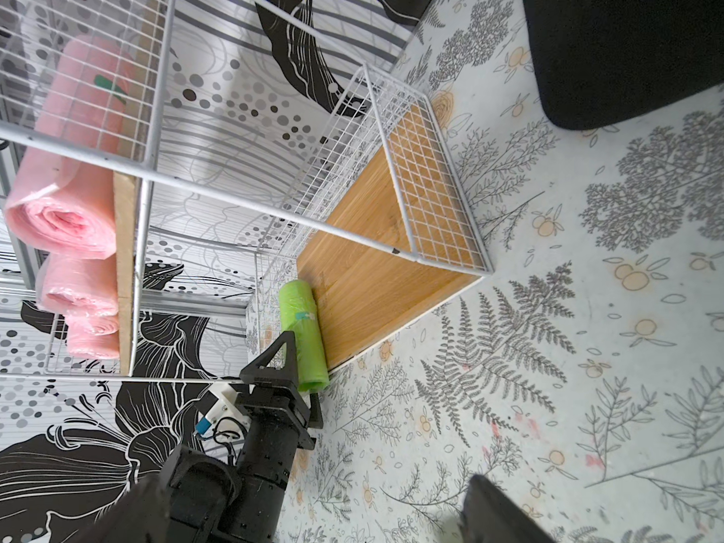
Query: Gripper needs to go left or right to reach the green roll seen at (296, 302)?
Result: Left
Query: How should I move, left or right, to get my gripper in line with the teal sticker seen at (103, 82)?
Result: Left
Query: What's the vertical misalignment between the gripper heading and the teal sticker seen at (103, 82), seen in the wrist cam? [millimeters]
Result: 107 mm up
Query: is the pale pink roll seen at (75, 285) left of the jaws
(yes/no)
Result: Yes
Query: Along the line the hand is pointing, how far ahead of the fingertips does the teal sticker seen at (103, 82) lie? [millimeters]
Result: 176 mm
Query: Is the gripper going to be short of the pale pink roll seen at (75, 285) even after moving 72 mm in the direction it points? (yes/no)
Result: Yes
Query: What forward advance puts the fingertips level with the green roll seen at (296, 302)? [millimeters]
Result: 347 mm
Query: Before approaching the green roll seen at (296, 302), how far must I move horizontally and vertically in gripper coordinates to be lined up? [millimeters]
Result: 27 mm left, 119 mm down
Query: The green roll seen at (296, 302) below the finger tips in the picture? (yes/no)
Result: No
